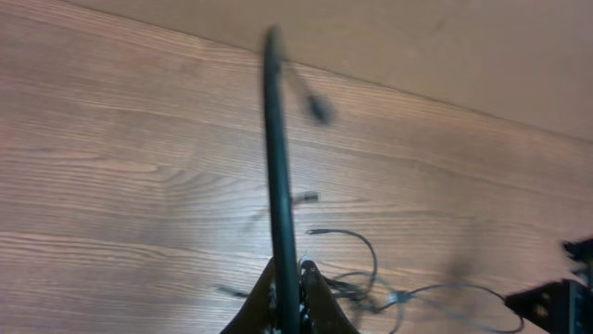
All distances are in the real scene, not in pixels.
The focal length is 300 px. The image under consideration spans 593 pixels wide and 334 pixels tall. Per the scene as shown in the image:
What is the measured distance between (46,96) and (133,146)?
0.148 metres

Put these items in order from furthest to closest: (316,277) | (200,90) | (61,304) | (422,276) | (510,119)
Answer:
(510,119) > (422,276) > (200,90) > (61,304) > (316,277)

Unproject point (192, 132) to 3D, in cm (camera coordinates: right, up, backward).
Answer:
(-17.9, 6.0, -51.1)

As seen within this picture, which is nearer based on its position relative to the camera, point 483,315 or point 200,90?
point 200,90

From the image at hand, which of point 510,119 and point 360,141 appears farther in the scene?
point 510,119

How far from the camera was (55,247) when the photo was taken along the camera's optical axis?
415 mm

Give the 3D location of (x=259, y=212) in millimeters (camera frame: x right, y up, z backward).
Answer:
(-63, -77, -511)

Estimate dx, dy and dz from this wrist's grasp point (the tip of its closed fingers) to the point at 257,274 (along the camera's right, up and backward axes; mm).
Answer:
(-64, -138, -389)

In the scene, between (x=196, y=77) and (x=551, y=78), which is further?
(x=551, y=78)

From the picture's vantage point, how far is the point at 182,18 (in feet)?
1.708

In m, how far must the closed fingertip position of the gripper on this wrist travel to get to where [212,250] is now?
0.413

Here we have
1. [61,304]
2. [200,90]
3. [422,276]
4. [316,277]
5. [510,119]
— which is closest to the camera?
[316,277]

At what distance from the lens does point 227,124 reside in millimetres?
533

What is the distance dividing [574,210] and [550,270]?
0.189m

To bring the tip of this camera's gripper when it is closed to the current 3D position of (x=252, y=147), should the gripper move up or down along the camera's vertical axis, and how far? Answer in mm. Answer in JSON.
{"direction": "up", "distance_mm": 69}

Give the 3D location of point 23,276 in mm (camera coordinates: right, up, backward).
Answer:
(-365, -144, -397)

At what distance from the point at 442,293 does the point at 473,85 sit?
429 mm

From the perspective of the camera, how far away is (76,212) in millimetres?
433

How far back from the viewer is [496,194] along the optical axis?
0.678 m

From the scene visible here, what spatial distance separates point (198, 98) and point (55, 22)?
0.842 feet

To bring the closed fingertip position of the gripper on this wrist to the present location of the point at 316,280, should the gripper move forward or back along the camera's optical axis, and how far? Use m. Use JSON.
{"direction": "back", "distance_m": 0.021}

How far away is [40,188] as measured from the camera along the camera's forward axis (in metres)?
0.427

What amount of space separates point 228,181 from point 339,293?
27.1cm

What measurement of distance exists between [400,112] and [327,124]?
18.1 cm

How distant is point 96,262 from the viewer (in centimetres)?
42.5

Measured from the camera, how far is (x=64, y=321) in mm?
398

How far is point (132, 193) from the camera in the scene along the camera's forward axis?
0.461 meters
